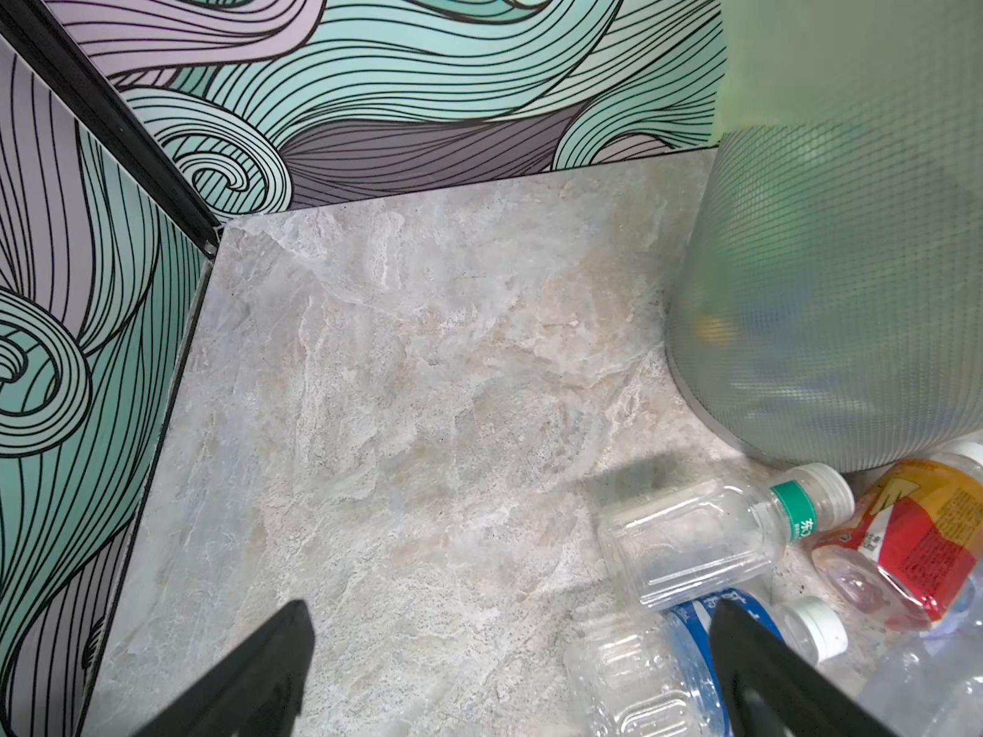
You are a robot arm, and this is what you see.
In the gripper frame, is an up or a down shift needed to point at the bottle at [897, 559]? down
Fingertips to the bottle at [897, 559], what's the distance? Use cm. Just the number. 26.9
